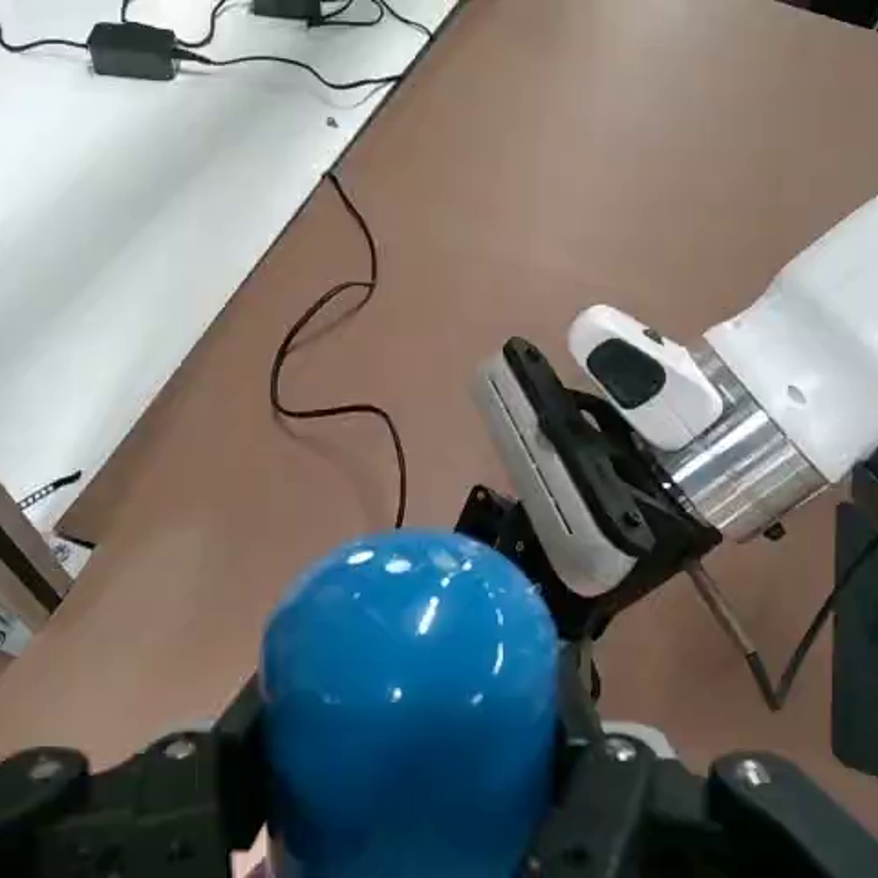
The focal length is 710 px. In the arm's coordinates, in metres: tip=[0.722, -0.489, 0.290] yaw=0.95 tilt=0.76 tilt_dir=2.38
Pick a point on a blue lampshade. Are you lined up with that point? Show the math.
Blue lampshade: pixel (408, 685)
Where the gripper would land if lowered straight down: (425, 679)
Offset right in the image ≈ -0.006 m
Offset up in the image ≈ -0.016 m
Image right, in the arm's axes = (cos(yaw), sin(yaw)) = (cos(0.95), sin(0.95)) = (0.582, 0.813)
Image up, in the arm's axes = (-sin(yaw), cos(yaw)) = (-0.813, 0.582)
Move = offset right × image right + offset up × image up = -0.006 × (0.582, 0.813) + (-0.016) × (-0.813, 0.582) = (0.010, -0.014) m
New position = tip + move = (0.722, -0.489) + (0.010, -0.014) = (0.732, -0.503) m
Distance to move = √(0.010² + (-0.014)²) = 0.017 m
Lined up (within 0.02 m)? 0.017 < 0.02, so yes
